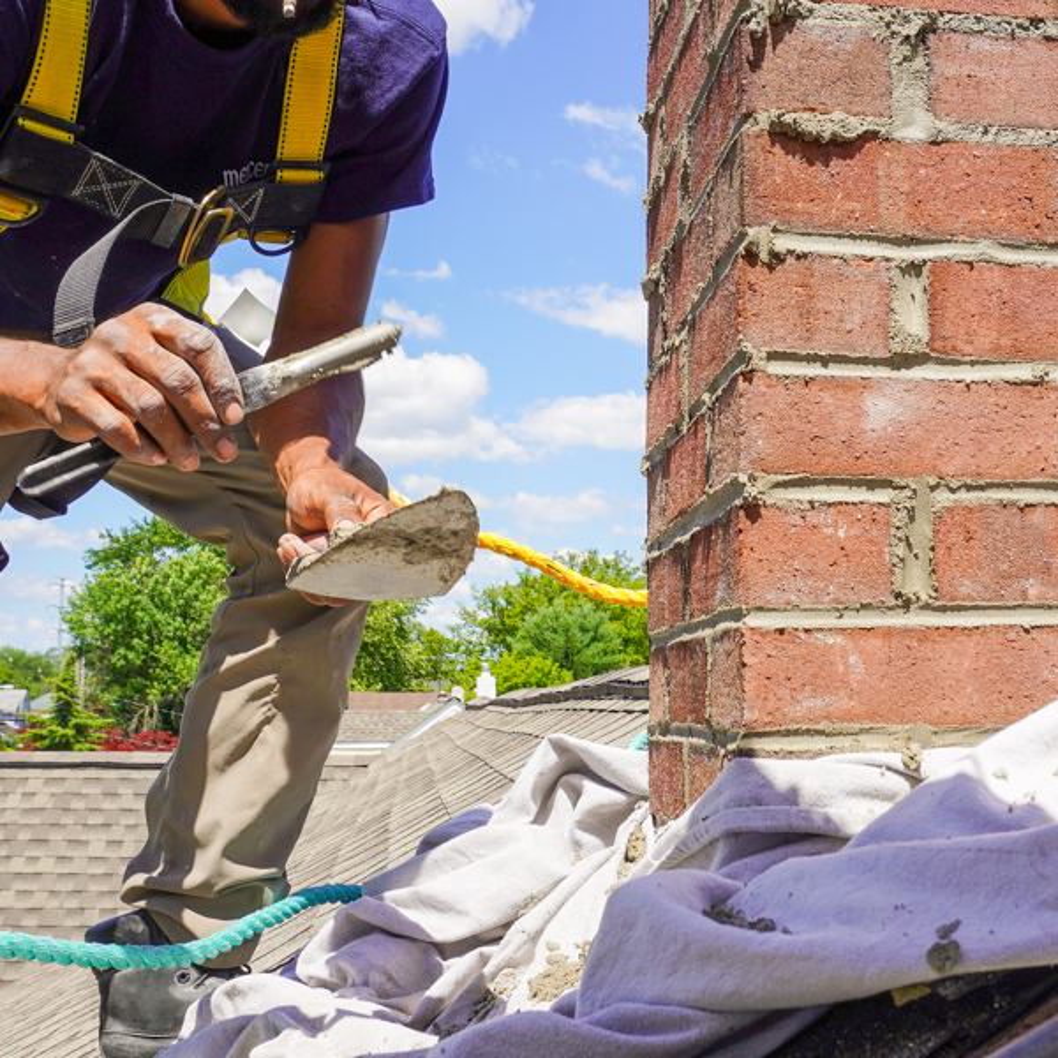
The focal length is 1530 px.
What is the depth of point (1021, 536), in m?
0.770
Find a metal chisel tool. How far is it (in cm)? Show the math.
Location: (254, 390)
Edges: (11, 503), (399, 330)
Apparent size = √((399 − 11)² + (503 − 330)²) = 425 px
True size ≈ 25.5 cm
Depth = focal length × true size ÷ apparent size = 1530 × 25.5 ÷ 425 = 91.8 cm
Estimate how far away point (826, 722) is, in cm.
75.6
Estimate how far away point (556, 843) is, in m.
0.924
